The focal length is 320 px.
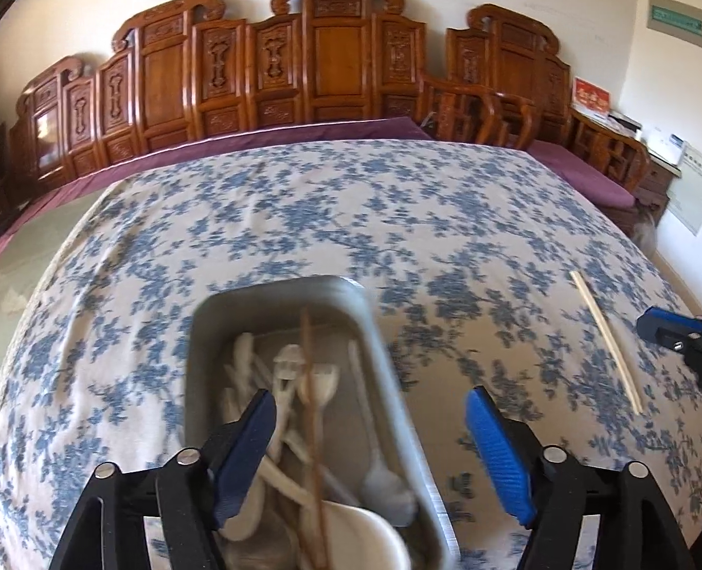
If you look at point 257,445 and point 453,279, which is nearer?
point 257,445

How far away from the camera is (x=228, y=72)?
970mm

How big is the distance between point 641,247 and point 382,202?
173.5 centimetres

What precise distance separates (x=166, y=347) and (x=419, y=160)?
0.51 m

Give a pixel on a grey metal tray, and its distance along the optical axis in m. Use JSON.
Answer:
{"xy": [345, 441], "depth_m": 0.190}

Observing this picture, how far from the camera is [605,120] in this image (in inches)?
45.50

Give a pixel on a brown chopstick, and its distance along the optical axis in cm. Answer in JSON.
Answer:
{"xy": [310, 423], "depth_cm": 18.1}

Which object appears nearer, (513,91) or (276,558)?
(276,558)

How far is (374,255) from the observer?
1.090ft

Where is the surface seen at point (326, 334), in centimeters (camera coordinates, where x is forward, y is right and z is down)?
(25.2, -2.0, 4.0)

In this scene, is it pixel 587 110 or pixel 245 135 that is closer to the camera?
pixel 245 135

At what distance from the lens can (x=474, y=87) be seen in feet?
2.36

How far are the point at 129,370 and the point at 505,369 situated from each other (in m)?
0.32

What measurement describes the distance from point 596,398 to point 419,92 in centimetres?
127.0

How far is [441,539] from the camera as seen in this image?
0.11 metres

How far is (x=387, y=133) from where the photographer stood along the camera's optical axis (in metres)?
1.00

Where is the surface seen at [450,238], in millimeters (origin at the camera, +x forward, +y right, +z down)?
(359, 117, -56)

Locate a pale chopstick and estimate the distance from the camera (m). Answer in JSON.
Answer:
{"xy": [609, 339], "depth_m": 0.247}

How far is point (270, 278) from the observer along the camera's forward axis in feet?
1.00

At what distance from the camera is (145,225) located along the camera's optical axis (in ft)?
1.29
